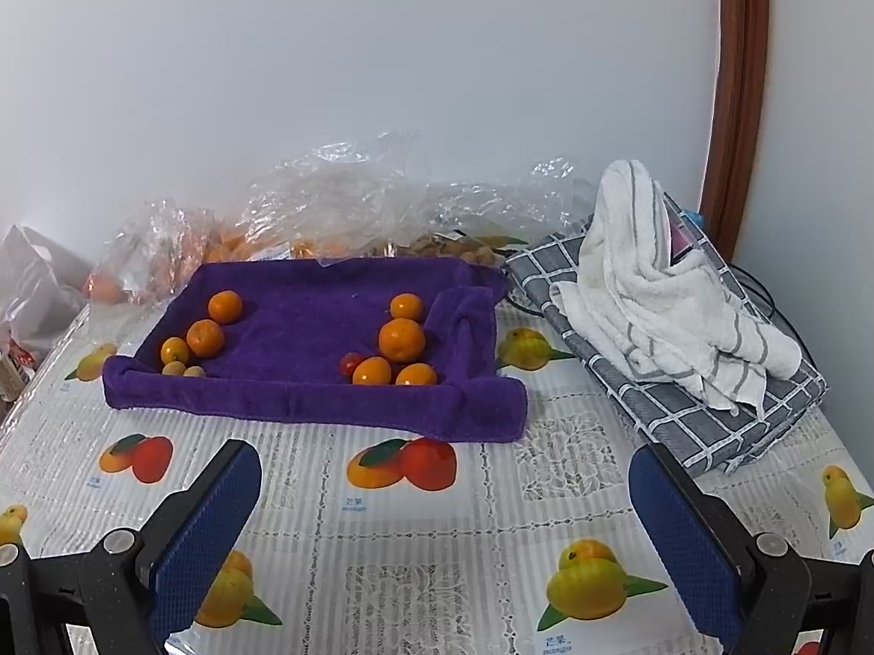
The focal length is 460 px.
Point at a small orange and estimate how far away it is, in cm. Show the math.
Pixel: (400, 338)
Edges: (378, 335), (424, 345)
Span in the image = √((424 - 378)² + (345 - 335)²) = 47 px
True span ≈ 4.3 cm
Distance from the camera = focal length · true span / span in the image = 460 · 4.3 / 47 = 42.1 cm
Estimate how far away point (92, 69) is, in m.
0.457
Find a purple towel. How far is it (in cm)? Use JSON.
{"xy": [276, 368], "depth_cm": 42.5}
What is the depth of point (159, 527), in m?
0.067
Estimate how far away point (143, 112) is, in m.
0.512
